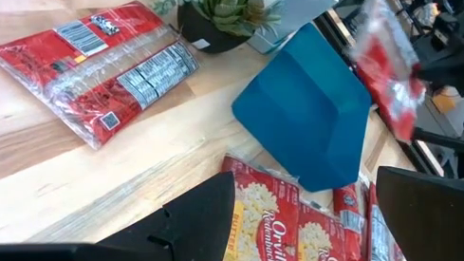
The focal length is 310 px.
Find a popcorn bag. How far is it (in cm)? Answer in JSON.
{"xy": [99, 65], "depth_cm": 27.8}
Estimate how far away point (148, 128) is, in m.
0.300
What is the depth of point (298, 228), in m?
0.353
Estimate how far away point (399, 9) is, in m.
2.031
